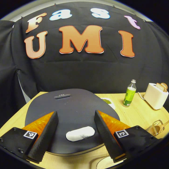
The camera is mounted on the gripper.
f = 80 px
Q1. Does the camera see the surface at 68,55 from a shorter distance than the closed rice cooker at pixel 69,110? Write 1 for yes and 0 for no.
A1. 0

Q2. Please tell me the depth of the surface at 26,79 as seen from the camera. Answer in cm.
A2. 77.2 centimeters.

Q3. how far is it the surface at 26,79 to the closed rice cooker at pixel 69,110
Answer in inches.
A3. 37.6 inches.

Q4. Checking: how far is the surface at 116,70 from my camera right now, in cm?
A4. 59.4 centimeters.

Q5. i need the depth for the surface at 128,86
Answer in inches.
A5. 16.6 inches.

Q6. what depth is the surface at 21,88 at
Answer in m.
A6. 0.766 meters.

